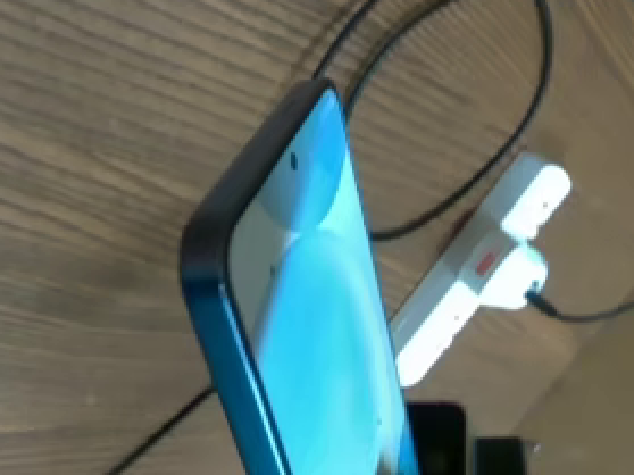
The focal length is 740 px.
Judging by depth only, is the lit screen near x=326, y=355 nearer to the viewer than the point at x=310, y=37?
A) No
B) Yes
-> B
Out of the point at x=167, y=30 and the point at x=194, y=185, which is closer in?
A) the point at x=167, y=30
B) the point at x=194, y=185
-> A
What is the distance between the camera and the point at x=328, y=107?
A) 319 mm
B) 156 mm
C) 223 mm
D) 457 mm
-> B
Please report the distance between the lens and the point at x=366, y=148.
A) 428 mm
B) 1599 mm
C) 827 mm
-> A
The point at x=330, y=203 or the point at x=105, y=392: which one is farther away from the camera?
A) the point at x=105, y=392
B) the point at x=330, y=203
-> A
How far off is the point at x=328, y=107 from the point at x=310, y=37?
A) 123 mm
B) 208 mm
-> B
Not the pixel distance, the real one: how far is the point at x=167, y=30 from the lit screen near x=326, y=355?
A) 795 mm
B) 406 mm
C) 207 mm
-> C
